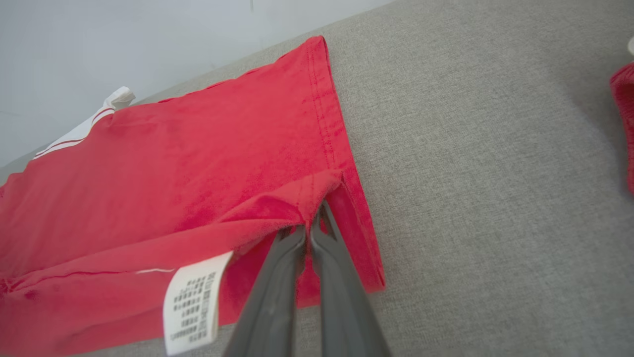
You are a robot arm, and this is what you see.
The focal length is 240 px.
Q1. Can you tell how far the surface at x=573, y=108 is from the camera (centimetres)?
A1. 13.9

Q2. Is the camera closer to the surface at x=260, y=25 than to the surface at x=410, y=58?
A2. nope

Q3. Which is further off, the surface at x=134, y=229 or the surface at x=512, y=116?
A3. surface at x=134, y=229

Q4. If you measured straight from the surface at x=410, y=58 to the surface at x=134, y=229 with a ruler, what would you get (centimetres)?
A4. 25.3

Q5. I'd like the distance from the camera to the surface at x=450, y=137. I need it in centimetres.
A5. 15.0

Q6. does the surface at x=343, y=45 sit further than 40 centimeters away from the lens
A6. nope

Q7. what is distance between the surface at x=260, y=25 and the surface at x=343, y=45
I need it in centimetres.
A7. 23.9

